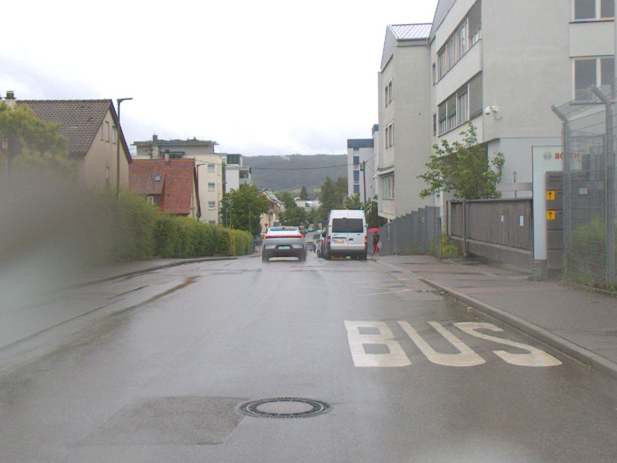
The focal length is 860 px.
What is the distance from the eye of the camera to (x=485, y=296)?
16187 mm

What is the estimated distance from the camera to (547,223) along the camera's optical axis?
20940 mm

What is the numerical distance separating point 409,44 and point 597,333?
2120 inches

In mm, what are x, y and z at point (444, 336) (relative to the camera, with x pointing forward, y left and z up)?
(11362, -1804, -1325)

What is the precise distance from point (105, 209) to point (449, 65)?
1132 inches

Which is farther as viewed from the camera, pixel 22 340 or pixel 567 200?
pixel 567 200

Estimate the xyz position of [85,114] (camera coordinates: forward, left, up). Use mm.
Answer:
(49360, 12809, 6387)

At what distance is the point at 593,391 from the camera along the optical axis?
7571 mm

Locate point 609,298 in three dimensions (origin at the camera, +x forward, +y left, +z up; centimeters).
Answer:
(1465, -519, -109)

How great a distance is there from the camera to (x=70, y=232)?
85.7 feet

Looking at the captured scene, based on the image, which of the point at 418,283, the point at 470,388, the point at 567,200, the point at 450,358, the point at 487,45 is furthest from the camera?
the point at 487,45

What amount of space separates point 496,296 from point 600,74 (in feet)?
96.4

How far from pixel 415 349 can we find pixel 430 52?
54.2m

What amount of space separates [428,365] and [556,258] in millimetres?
12930

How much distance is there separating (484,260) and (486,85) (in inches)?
406

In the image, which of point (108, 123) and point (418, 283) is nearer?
point (418, 283)

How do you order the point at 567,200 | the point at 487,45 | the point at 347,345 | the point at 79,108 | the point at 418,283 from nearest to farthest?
the point at 347,345 < the point at 567,200 < the point at 418,283 < the point at 487,45 < the point at 79,108

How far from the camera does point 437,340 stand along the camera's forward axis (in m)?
11.0

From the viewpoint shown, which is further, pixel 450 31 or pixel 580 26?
pixel 450 31

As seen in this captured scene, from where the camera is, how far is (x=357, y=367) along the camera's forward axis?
8778 millimetres

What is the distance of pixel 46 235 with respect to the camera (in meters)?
23.8

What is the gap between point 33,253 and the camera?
23327mm

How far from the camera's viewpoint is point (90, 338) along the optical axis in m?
11.2
